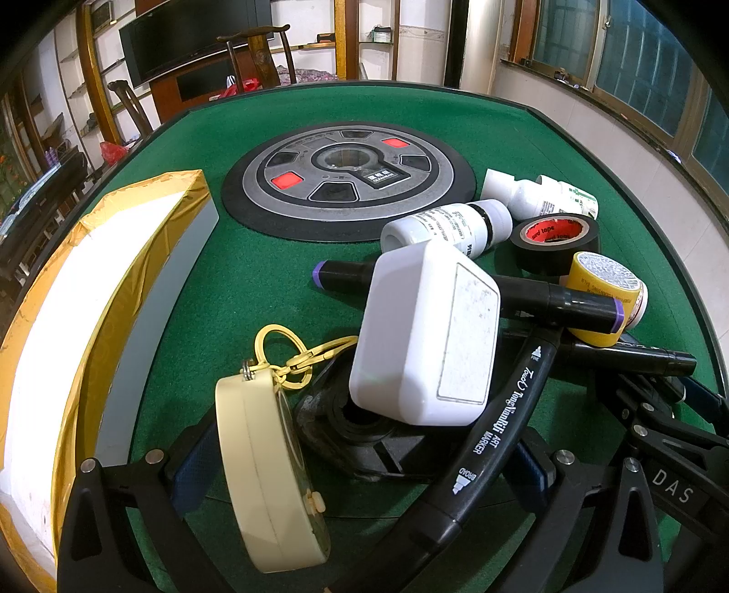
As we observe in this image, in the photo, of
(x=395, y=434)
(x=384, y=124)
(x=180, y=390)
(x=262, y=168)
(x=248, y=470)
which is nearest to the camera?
(x=248, y=470)

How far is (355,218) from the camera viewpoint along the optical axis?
6.95 inches

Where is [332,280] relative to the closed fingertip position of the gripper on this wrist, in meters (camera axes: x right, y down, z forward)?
(-0.013, -0.052, 0.007)

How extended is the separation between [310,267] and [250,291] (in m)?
0.037

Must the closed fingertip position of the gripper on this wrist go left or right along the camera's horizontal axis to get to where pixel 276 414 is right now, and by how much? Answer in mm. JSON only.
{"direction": "left", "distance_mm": 23}

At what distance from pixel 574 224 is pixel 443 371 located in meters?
0.151

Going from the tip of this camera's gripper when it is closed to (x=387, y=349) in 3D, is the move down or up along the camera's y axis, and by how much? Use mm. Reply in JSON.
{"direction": "up", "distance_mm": 26}

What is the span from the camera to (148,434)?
0.100m

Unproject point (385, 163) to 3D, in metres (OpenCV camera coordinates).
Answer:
(0.023, -0.133, 0.220)

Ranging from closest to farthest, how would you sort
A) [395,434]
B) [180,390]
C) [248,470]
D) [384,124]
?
[248,470], [395,434], [180,390], [384,124]

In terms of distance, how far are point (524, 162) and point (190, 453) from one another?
14.87 inches

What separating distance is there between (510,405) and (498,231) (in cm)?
10.6

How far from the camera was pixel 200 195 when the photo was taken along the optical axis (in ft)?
0.494

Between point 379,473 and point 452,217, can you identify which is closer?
point 379,473

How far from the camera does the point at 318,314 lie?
0.139 meters

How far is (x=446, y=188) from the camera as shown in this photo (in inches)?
7.91

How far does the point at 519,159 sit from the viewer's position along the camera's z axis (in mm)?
253

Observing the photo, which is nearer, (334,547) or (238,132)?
(334,547)

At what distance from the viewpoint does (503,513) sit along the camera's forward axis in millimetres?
85

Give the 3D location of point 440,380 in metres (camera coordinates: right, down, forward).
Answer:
(0.019, 0.015, 0.063)

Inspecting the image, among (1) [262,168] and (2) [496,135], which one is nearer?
(1) [262,168]

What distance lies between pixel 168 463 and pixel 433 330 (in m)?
0.086

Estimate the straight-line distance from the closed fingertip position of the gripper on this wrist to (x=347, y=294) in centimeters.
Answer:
4.8

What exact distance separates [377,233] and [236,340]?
0.104 metres

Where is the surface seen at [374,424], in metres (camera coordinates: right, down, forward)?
(0.005, 0.035, 0.084)

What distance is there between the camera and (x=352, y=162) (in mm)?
221

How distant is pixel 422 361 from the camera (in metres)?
0.062
